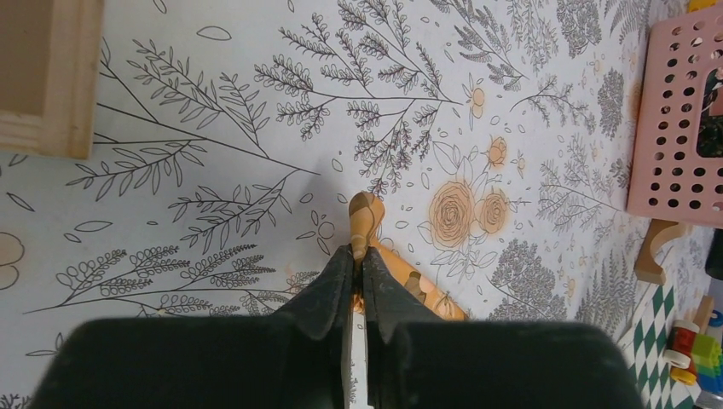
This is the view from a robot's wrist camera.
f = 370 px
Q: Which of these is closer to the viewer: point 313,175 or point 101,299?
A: Point 101,299
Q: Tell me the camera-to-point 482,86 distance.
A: 21.9 cm
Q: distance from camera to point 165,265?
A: 12.8 cm
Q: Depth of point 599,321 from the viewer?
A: 36.7 cm
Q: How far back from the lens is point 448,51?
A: 19.9 cm
